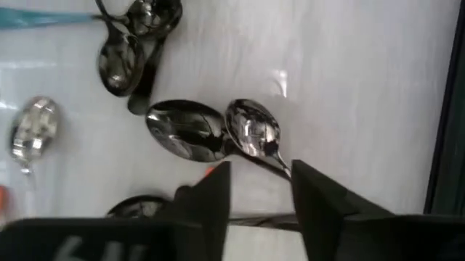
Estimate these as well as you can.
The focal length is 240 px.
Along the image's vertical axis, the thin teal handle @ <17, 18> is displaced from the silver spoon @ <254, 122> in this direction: up.
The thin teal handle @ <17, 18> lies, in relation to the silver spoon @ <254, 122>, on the left side of it in the image.
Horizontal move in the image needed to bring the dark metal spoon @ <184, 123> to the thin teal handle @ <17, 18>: left.
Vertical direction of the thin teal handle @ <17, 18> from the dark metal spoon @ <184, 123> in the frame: up
